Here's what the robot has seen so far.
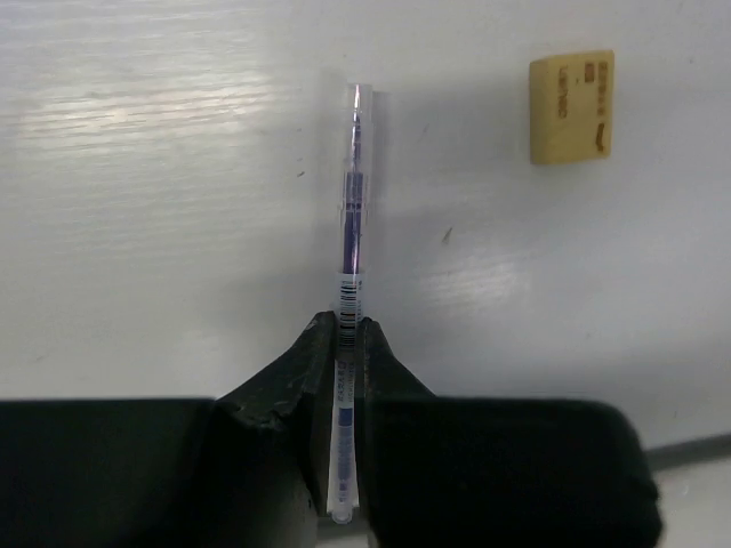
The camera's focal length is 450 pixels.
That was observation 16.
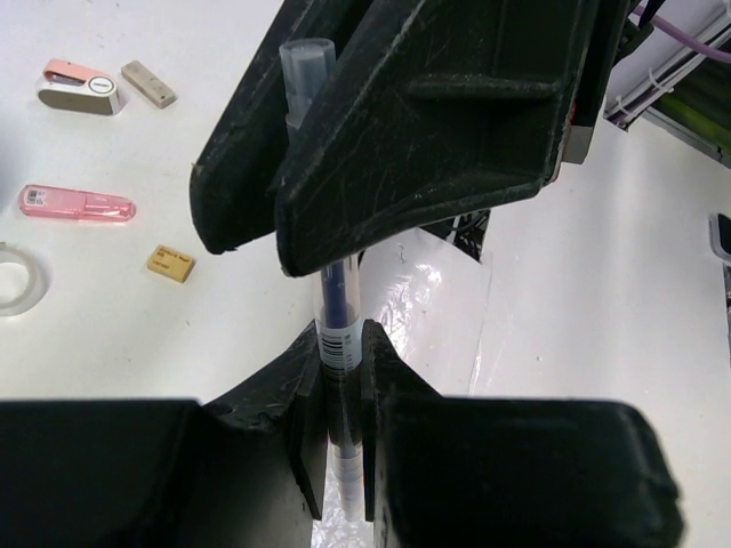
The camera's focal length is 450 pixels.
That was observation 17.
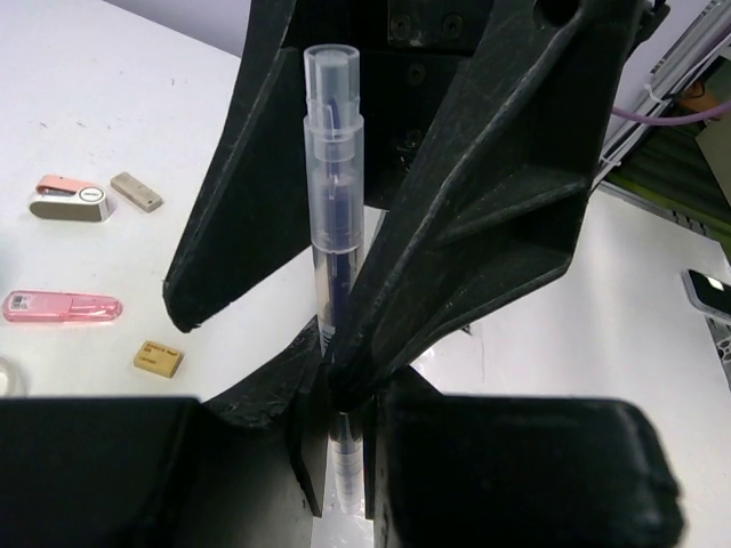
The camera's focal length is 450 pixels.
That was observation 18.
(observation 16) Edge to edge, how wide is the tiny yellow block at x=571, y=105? 2.4 centimetres
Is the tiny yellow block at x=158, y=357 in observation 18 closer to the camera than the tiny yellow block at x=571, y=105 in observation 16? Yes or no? no
